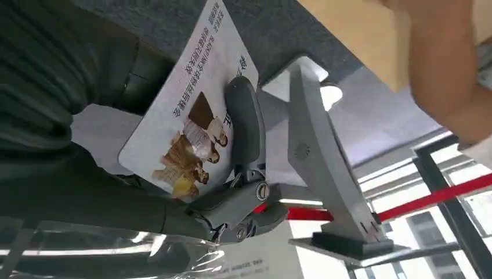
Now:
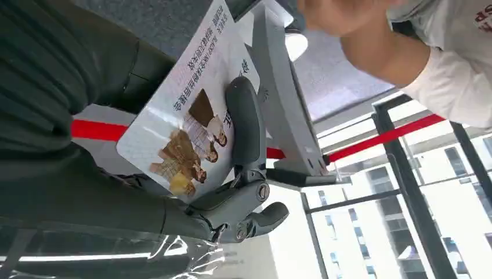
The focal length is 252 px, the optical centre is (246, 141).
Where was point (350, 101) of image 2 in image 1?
[388, 146]
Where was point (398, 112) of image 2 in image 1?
[442, 155]
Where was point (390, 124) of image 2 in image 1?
[434, 166]
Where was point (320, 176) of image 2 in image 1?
[377, 242]
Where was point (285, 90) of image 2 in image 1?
[327, 146]
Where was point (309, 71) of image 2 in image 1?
[345, 120]
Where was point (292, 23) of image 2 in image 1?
[326, 78]
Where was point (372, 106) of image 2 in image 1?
[413, 150]
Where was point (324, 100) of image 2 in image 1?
[361, 145]
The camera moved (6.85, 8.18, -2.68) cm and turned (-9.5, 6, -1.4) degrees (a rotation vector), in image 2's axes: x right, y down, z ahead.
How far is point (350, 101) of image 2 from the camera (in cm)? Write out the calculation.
Same point in image 1: (388, 146)
Lens distortion: small
With the camera's turn undone = (388, 146) rotated by (9.5, -6, 1.4) degrees = (356, 108)
Disparity in y = 108 - 101 = 7 px, too small to triangulate
Depth ~ 296.8 cm
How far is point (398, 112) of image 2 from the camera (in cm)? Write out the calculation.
Same point in image 1: (442, 155)
Lens distortion: small
With the camera's turn undone = (442, 155) rotated by (9.5, -6, 1.4) degrees = (403, 118)
Disparity in y = 118 - 112 = 6 px, too small to triangulate
Depth ~ 306.5 cm
